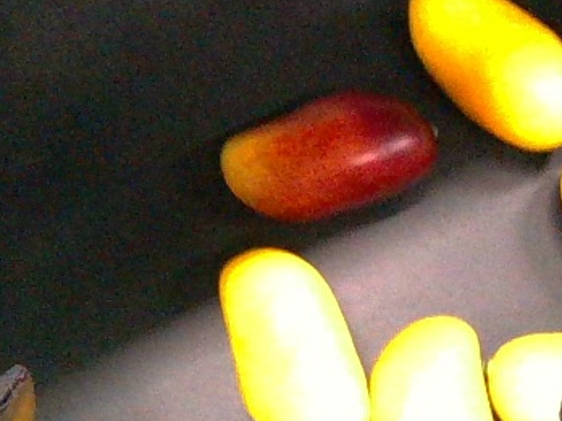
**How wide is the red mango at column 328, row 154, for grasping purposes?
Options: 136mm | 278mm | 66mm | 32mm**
66mm

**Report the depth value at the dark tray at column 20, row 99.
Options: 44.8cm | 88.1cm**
44.8cm

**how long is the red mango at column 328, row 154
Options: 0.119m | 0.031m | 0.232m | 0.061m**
0.119m

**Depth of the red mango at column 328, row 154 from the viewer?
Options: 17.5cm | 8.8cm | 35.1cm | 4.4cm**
35.1cm

